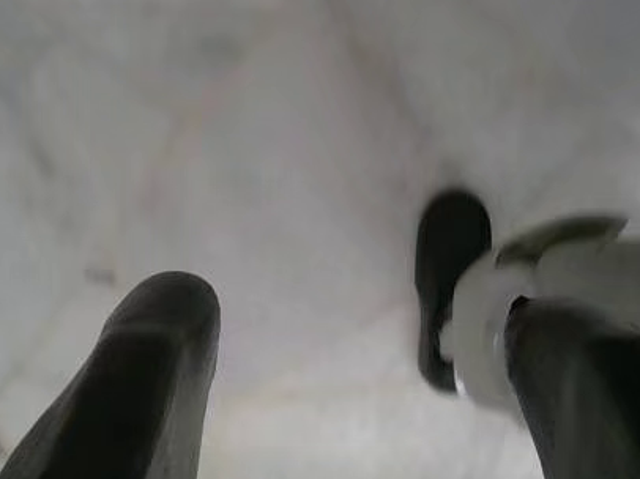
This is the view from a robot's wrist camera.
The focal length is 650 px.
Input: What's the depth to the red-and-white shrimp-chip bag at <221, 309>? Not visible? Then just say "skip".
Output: skip
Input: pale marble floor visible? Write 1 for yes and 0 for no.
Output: 1
